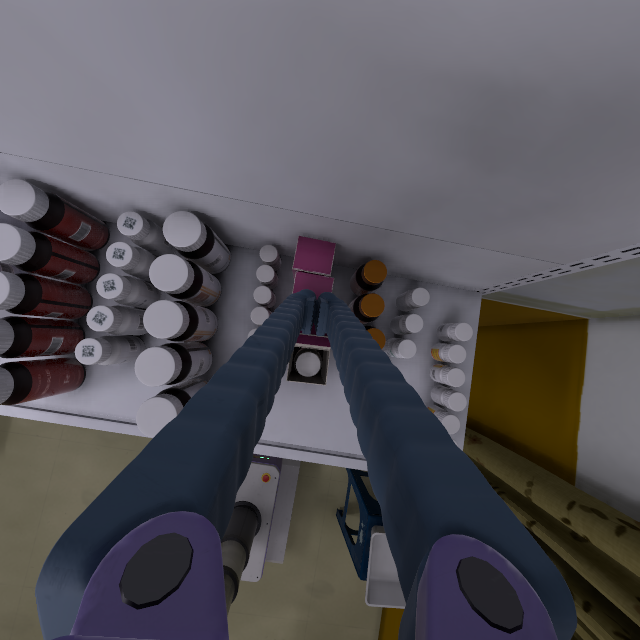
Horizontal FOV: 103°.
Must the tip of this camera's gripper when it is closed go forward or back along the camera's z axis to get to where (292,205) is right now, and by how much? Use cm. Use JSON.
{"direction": "back", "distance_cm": 2.9}

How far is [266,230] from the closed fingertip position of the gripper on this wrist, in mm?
143

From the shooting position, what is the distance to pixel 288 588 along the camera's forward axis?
4.892ft

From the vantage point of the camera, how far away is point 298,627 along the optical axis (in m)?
1.479

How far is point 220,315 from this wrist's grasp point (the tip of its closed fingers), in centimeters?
20.8

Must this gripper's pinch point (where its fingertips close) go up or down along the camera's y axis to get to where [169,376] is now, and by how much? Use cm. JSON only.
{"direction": "down", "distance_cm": 7.8}

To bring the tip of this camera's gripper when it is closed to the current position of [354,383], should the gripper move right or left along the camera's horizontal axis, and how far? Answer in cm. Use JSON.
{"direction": "right", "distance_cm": 2.4}

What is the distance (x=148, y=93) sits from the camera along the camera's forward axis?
165 mm

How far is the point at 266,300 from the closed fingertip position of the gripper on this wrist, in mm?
113

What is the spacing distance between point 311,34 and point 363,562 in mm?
1541

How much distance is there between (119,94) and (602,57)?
265mm

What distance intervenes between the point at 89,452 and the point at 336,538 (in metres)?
1.545

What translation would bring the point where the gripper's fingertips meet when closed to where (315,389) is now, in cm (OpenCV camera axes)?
(-0.2, 12.8, 12.9)

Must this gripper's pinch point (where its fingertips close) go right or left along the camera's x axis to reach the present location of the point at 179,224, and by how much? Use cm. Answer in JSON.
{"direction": "left", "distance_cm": 17.2}

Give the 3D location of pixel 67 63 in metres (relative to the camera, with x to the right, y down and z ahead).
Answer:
(-0.153, -0.156, 0.154)

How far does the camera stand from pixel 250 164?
0.218m

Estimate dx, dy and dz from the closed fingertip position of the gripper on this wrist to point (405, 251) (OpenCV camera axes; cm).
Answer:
(12.1, -8.2, 3.9)

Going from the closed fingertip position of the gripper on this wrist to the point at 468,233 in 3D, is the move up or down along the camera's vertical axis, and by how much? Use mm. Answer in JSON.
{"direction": "up", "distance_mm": 81}

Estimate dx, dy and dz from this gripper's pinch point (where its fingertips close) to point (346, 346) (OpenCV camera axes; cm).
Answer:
(2.3, 2.7, -13.7)

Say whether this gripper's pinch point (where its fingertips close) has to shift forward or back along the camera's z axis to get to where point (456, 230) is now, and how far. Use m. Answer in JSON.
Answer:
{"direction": "back", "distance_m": 0.037}
